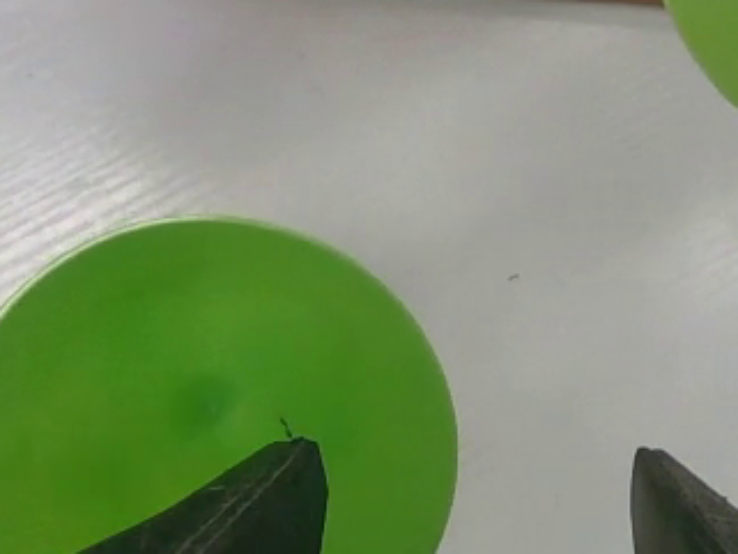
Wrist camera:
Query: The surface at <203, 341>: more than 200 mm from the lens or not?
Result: nope
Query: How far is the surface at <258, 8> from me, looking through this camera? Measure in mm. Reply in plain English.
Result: Somewhere near 328 mm.
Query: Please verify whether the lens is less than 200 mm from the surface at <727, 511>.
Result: yep
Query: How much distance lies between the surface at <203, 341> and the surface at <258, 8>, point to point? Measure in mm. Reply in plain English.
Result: 195 mm
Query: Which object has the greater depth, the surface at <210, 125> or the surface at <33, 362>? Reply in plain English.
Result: That would be the surface at <210, 125>.
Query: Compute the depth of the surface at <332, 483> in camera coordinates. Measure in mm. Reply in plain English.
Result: Approximately 160 mm.
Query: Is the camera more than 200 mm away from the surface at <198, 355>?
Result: nope
